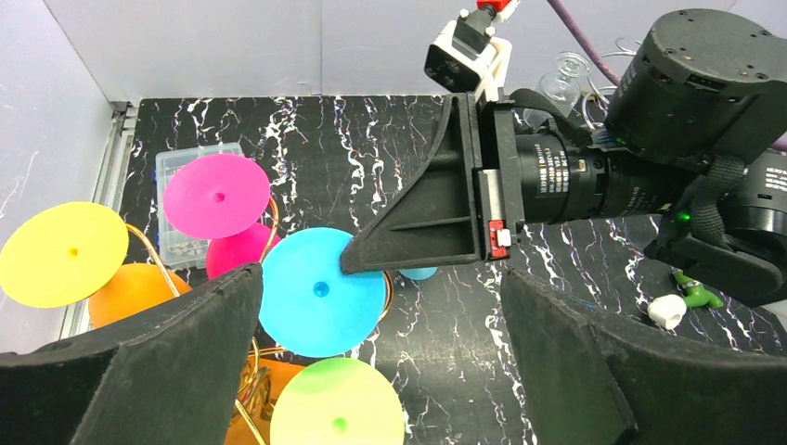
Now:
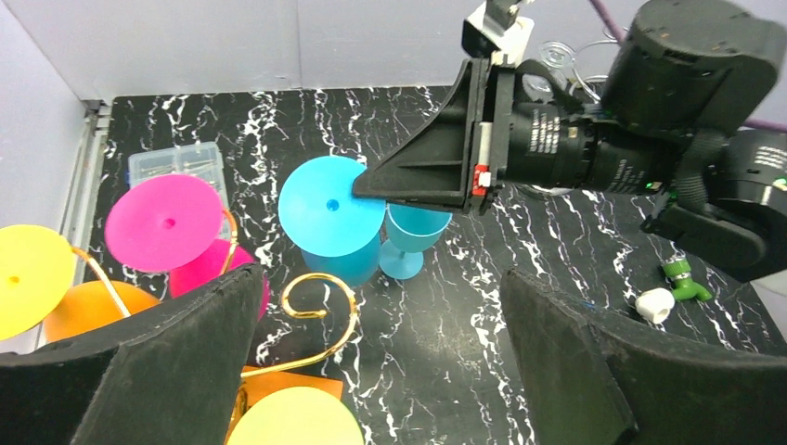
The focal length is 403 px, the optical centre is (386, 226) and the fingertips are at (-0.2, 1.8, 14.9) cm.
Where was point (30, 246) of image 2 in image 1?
[88, 221]
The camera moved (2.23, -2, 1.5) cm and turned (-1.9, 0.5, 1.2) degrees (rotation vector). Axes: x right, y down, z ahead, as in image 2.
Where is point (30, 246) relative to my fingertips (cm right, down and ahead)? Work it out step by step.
In image 1: (88, 221)
Lens distortion: small
Corrected for the turn = (88, 221) rotated by (1.9, -0.5, -1.2) degrees = (82, 214)
Parallax in x = 82 − 30 = 52 px
Pixels from centre = 82 − 386 = -304 px
Depth = (focal length × move right − pixels from centre × move ahead) ÷ parallax = (403 × 2.23 − (-304) × 1.5) ÷ 52 = (898.69 − (-456)) ÷ 52 = 1354.69 ÷ 52 = 26.1 cm
Right of the camera ≈ -23.4 cm
Down from the camera ≈ 1.3 cm
From the fingertips = (right, down, depth) − fingertips = (-23.4, 1.3, 26.1) − (-0.2, 1.8, 14.9) = (-23.2, -0.5, 11.2) cm
Would the fingertips close on that exact spot? no
